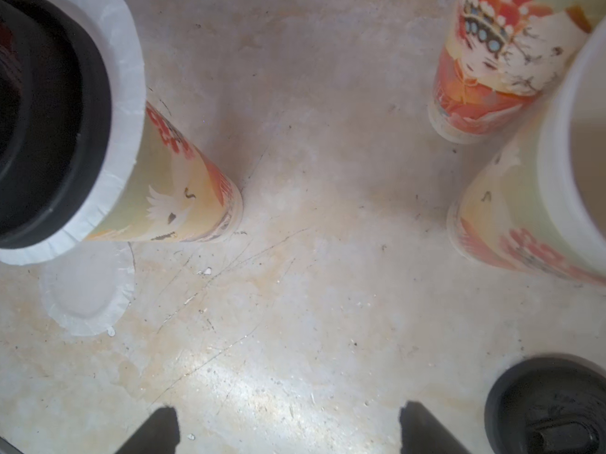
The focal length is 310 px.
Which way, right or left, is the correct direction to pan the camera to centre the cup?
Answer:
right
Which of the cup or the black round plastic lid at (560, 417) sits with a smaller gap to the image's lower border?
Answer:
the black round plastic lid
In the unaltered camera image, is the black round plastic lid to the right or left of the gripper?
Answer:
right
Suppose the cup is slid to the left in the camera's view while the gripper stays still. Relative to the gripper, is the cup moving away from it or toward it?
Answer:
toward it
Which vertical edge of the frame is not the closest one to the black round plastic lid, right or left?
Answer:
left
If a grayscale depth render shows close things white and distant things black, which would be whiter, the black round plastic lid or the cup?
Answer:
the cup
